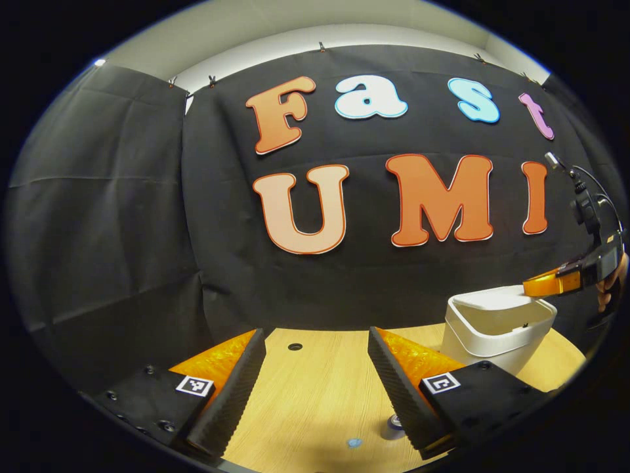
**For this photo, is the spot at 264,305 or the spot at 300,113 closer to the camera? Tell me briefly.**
The spot at 300,113 is in front.

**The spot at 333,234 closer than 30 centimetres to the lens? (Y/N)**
N.

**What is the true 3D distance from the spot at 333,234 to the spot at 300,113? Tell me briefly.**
I'd say 46.7 centimetres.

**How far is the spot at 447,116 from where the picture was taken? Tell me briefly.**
Depth: 45.7 centimetres.

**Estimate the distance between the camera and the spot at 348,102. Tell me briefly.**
53.9 centimetres from the camera.

